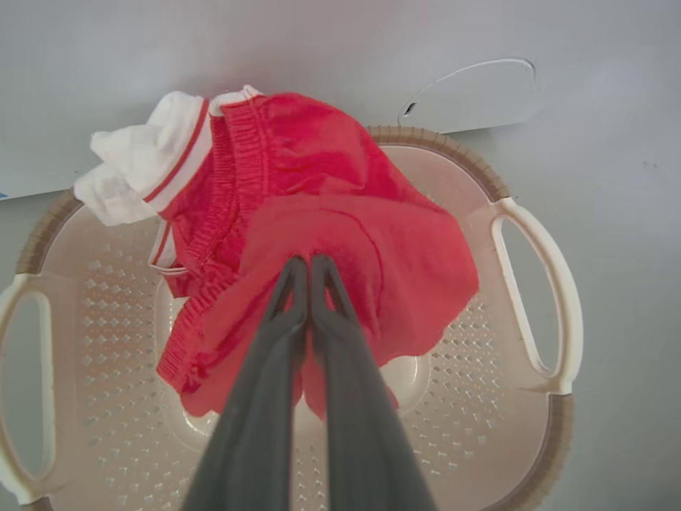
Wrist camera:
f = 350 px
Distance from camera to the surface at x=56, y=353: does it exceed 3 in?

yes

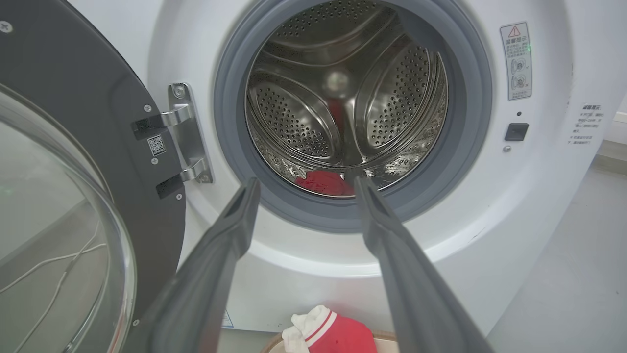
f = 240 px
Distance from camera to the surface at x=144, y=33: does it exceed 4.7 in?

yes

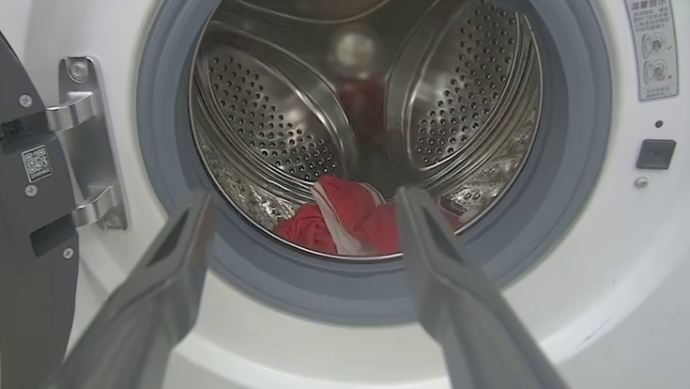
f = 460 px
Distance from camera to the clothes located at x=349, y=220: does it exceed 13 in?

yes

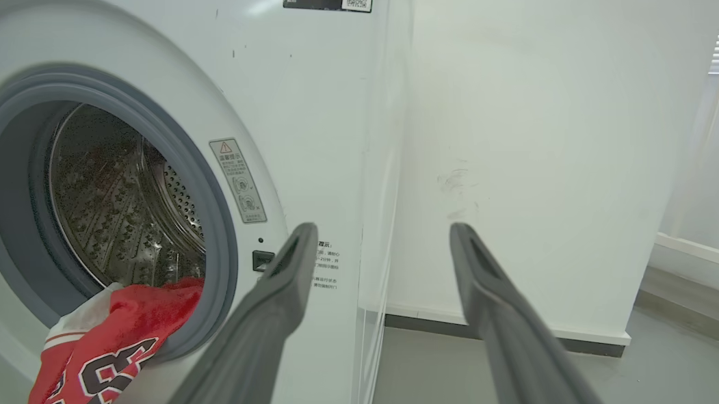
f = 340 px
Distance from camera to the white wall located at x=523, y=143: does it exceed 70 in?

no

